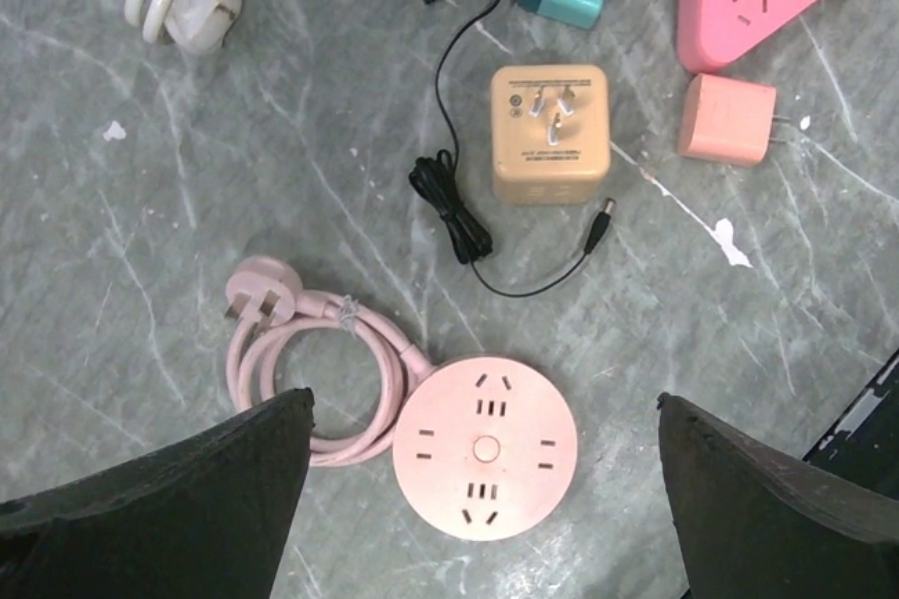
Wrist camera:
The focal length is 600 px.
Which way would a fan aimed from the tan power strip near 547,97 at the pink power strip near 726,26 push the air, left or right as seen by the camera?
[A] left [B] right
B
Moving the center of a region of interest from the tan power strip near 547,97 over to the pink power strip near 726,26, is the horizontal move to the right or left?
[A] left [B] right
B
